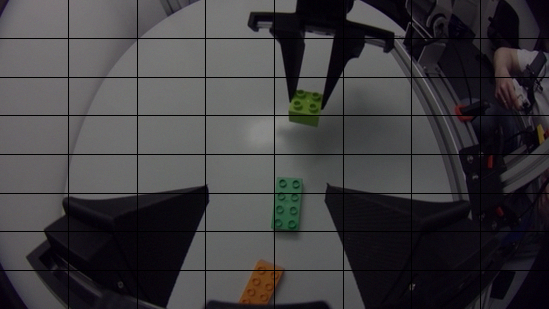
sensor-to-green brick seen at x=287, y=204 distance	21.8 centimetres
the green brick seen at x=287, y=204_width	3.1 centimetres
